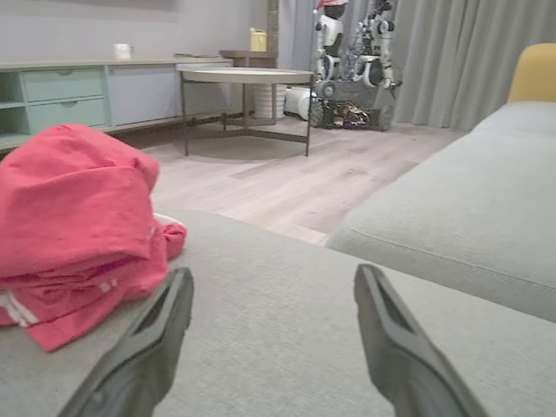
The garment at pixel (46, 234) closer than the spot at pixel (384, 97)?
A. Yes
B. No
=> A
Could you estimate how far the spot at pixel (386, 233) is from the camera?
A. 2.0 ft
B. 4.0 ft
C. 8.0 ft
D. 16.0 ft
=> A
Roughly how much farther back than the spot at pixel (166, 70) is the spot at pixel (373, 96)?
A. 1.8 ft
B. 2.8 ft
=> B
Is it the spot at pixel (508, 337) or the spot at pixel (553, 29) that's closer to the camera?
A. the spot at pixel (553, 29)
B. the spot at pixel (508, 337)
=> B
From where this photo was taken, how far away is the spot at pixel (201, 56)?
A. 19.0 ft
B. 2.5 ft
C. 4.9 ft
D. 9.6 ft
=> D
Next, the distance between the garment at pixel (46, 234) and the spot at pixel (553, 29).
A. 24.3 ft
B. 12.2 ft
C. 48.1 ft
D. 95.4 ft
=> B
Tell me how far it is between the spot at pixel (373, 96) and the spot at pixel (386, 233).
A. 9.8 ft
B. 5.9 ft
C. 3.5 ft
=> A
